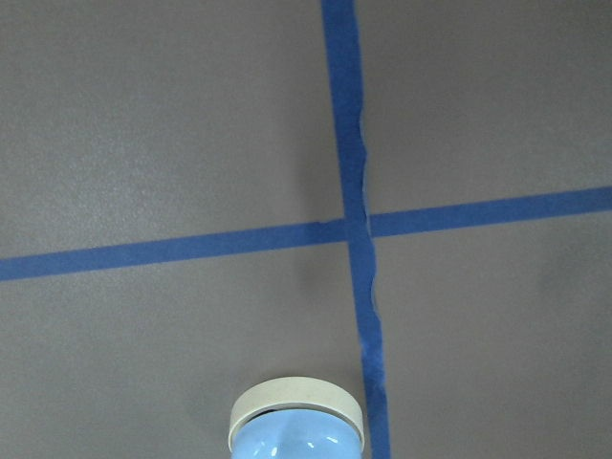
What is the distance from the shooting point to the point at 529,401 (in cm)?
22.8

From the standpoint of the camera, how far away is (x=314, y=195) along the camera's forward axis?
169 mm

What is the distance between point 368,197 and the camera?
6.70 inches

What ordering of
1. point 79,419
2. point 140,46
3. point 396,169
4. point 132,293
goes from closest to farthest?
point 140,46
point 396,169
point 132,293
point 79,419

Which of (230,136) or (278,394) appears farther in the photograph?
(278,394)

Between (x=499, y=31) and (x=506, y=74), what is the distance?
0.014m

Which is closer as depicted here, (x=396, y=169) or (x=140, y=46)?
(x=140, y=46)

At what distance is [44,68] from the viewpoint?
14.4 centimetres

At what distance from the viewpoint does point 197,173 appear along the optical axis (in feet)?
0.540

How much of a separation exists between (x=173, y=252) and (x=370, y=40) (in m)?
0.111

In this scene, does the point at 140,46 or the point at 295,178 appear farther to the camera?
the point at 295,178

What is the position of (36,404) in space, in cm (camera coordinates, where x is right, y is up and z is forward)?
(-14.1, -9.1, 23.1)

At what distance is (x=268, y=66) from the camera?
0.144m

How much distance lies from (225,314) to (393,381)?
91 millimetres

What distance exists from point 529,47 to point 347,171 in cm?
7.0

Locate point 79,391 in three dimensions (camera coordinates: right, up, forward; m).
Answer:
(-0.115, -0.082, 0.226)

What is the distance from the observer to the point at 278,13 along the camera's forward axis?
0.445 ft

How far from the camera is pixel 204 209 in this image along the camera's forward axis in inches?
6.80

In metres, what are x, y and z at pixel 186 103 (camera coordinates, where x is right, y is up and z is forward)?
(-0.040, 0.043, 0.150)

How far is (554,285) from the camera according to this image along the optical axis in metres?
0.191

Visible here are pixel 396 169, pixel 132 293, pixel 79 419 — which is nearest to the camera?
pixel 396 169

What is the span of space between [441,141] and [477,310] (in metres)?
0.085

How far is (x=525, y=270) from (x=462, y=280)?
0.026m
